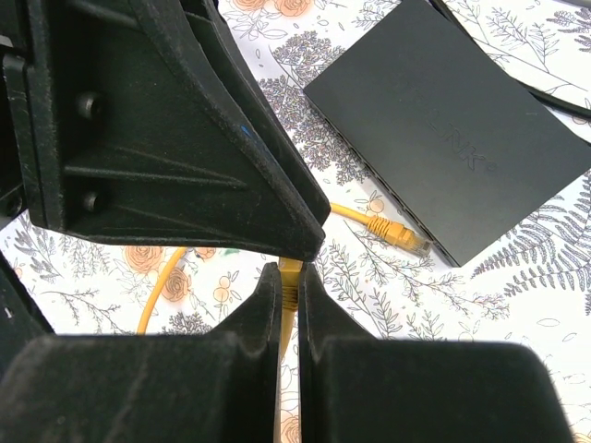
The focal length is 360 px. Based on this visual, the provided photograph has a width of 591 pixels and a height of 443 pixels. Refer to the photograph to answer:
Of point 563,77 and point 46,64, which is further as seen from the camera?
point 563,77

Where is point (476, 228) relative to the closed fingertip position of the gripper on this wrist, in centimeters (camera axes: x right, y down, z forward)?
(10.9, -1.7, 6.6)

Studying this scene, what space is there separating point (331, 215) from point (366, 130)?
6.4cm

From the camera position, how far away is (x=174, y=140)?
10.0 centimetres

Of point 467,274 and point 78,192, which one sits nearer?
point 78,192

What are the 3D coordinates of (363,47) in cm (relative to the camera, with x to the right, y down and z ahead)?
(4.6, -12.1, 24.5)

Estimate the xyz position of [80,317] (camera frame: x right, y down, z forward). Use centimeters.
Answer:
(-18.6, 7.9, 31.1)

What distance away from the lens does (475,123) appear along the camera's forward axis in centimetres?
22.2

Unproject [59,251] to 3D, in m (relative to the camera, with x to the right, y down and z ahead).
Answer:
(-0.214, 0.023, 0.325)

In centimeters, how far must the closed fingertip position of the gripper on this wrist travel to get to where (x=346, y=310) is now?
11.8

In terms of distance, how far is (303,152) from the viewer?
0.903ft

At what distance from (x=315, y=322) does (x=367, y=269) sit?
174 mm

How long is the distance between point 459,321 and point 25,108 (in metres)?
0.244

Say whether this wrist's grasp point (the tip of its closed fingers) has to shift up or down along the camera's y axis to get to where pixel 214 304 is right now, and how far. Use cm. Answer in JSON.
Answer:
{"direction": "down", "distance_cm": 4.2}

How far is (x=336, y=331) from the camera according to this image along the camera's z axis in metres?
0.080

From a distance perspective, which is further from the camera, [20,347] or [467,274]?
[20,347]

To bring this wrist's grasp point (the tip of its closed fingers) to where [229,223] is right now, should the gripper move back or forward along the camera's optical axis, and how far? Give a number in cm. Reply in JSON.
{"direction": "back", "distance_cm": 3.2}

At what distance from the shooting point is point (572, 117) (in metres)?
0.230

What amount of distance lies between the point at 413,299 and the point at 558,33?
20.1 cm

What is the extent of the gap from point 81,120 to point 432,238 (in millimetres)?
200

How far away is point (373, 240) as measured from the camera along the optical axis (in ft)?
0.836

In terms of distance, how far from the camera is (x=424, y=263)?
9.62 inches

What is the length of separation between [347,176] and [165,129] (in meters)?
0.182

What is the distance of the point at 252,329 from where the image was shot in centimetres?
8.1

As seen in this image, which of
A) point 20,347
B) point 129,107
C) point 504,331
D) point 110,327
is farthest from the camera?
point 20,347

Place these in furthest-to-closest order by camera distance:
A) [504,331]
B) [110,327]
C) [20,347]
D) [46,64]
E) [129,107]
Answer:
[20,347], [110,327], [504,331], [129,107], [46,64]

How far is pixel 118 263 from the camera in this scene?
307 mm
